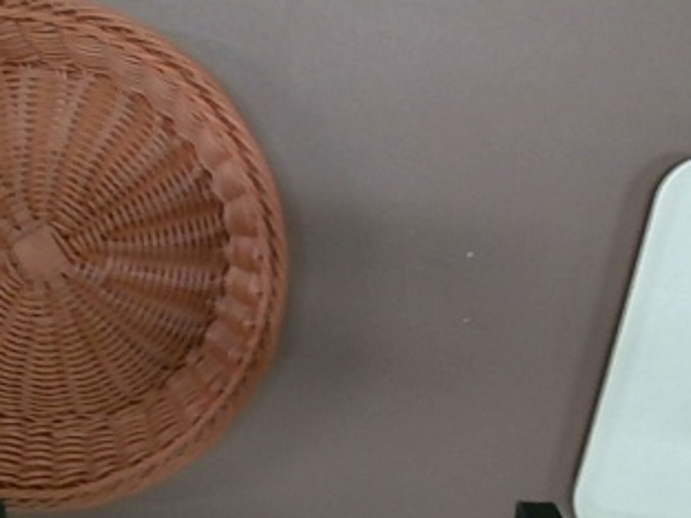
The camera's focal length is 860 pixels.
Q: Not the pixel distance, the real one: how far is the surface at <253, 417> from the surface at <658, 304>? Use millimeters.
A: approx. 271 mm
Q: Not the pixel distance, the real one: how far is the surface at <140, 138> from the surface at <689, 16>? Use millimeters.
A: approx. 336 mm
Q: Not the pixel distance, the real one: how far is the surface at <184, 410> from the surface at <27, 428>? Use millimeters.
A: approx. 106 mm
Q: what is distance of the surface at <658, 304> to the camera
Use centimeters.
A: approx. 55.6 cm
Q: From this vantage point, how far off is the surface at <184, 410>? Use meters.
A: approx. 0.509 m
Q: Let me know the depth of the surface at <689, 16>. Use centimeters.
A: approx. 51.7 cm
